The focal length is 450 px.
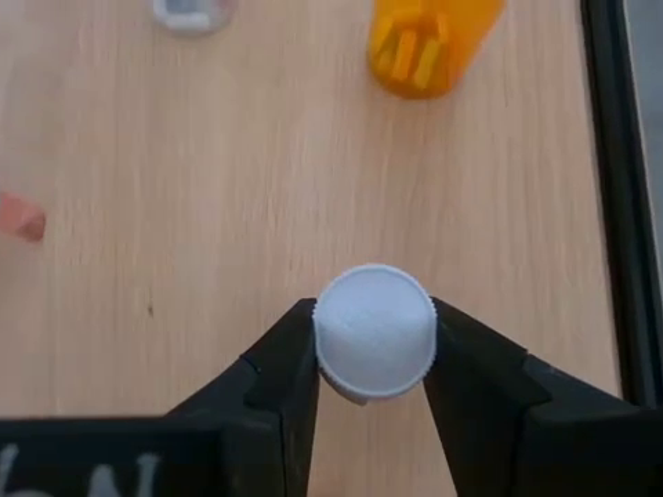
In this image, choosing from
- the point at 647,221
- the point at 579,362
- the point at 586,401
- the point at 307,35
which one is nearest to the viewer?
the point at 586,401

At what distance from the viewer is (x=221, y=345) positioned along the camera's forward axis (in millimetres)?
139

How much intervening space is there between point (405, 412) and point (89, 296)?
0.346ft

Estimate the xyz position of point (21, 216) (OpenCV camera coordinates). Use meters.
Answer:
(-0.189, -0.020, 0.270)

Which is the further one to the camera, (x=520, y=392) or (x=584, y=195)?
(x=584, y=195)

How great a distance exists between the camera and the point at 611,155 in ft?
1.035

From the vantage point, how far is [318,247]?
0.479 ft

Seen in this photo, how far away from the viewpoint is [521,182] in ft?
0.503

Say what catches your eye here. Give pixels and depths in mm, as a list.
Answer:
- white-capped bottle [373, 329]: 90 mm
- shelf [234, 164]: 152 mm

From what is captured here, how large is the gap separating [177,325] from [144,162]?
0.056 meters

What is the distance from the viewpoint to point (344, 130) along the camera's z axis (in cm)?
15.6

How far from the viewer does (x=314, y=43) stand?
0.163 metres

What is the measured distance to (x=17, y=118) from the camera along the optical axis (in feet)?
1.020

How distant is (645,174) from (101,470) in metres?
0.372

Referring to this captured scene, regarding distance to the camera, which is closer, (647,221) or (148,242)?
(148,242)

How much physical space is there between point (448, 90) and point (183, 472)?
153 mm

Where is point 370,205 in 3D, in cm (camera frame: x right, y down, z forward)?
(1.3, -1.4, 15.0)

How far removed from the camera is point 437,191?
5.98 inches
